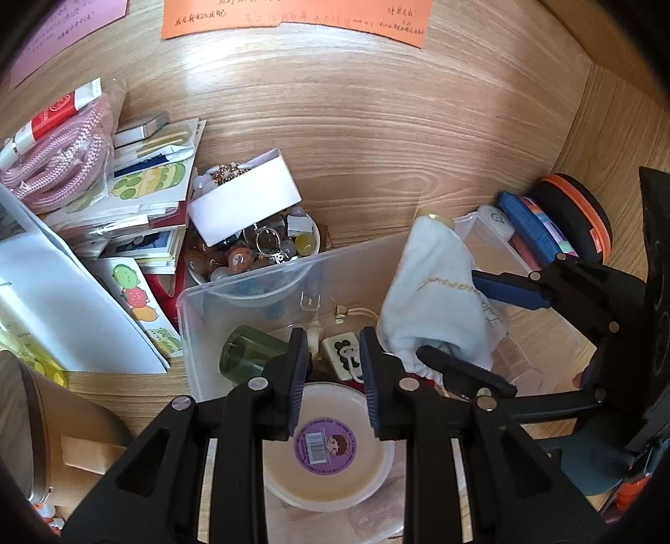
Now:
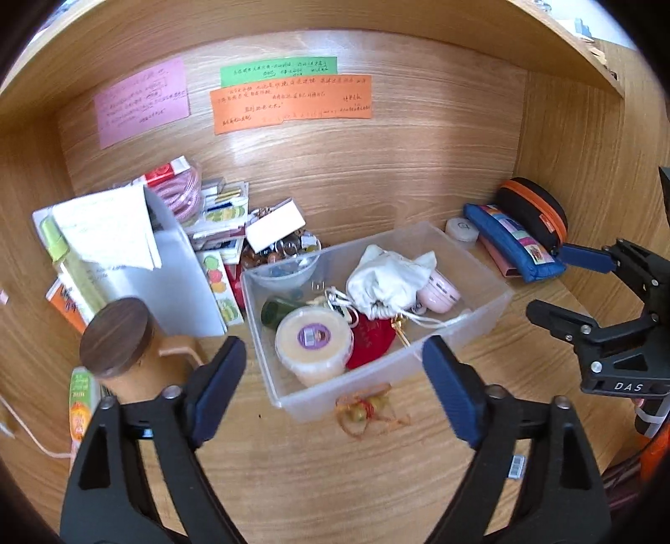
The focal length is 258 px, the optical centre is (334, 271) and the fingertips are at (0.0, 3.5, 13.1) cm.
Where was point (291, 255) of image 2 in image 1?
[270, 254]
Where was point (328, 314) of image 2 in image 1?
[350, 400]
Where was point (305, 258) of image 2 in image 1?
[297, 265]
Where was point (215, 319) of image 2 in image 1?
[147, 354]
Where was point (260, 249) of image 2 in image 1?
[216, 241]
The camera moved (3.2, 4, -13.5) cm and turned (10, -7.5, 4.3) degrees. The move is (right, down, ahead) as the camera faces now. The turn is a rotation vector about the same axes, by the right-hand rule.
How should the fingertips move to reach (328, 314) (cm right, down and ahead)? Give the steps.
Match in image 1: (350, 400)
Lens distortion: small
Without the rotation = (350, 400) rotated by (-10, 7.5, -4.3) degrees = (401, 463)
Parallax in y = 463 - 314 = 149 px
Pixels from centre = 463 - 271 = 192 px
Depth = (focal length × move down - pixels from centre × move ahead) / parallax = (258 × 4 - 192 × (-13.5)) / 149 = (1032 - (-2592)) / 149 = 3624 / 149 = 24.3 cm
Right of the camera ≈ -0.6 cm
Down from the camera ≈ 4.2 cm
From the fingertips = (right, down, depth) - fingertips = (-0.6, 4.2, 24.3) - (0.0, 3.5, 13.1) = (-0.6, 0.7, 11.2) cm
Between the fingers? no
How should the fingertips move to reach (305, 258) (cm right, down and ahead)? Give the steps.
Match in image 1: (297, 265)
Lens distortion: small
Without the rotation = (297, 265) rotated by (-10, 7.5, -4.3) degrees = (332, 312)
Parallax in y = 312 - 258 = 54 px
Pixels from centre = 312 - 271 = 41 px
Depth = (focal length × move down - pixels from centre × move ahead) / parallax = (258 × 4 - 41 × (-13.5)) / 54 = (1032 - (-553.5)) / 54 = 1585.5 / 54 = 29.4 cm
Right of the camera = (x - centre x) × depth / focal length = (305 - 334) × 29.4 / 258 = -3.3 cm
Down from the camera = (y - centre y) × depth / focal length = (258 - 271) × 29.4 / 258 = -1.5 cm
From the fingertips = (right, down, depth) - fingertips = (-3.3, -1.5, 29.4) - (0.0, 3.5, 13.1) = (-3.3, -5.0, 16.3) cm
Between the fingers? no
